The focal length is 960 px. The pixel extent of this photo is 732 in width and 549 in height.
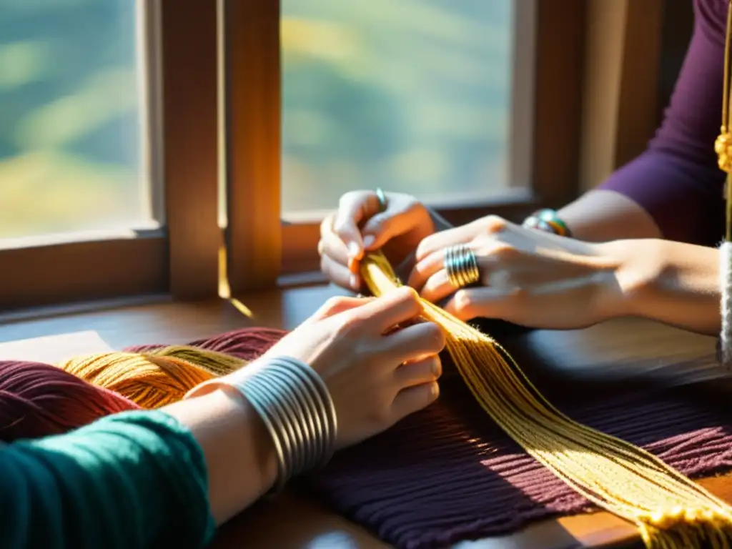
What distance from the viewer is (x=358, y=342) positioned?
2.40 feet

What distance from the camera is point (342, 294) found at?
1.20 metres

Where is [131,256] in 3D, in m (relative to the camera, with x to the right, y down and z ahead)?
(-0.29, -0.02, 1.17)

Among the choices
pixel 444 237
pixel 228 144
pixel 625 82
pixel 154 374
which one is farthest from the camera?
pixel 625 82

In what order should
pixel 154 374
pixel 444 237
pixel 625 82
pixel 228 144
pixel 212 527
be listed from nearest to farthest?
pixel 212 527 → pixel 154 374 → pixel 444 237 → pixel 228 144 → pixel 625 82

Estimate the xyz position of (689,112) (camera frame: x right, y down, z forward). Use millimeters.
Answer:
(405, -203, 1203)

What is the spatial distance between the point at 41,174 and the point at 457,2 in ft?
2.11

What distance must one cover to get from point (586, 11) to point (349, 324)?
2.97 feet

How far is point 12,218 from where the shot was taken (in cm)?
110

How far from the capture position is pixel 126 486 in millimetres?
539

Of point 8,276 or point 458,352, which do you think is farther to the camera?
point 8,276

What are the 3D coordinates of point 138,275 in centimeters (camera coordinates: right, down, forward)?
(-28, 0, 118)

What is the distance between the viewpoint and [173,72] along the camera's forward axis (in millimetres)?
1131

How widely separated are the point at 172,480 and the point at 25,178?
2.12ft

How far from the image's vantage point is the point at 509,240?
0.93 meters

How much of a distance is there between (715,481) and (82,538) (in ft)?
1.48

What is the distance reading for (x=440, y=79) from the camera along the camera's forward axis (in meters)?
1.40

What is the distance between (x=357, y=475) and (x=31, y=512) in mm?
248

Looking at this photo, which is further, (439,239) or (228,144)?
(228,144)

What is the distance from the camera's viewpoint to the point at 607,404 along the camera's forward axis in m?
0.83

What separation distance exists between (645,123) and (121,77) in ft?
2.54

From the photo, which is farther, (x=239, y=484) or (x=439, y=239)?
(x=439, y=239)

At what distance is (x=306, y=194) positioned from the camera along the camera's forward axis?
131 centimetres
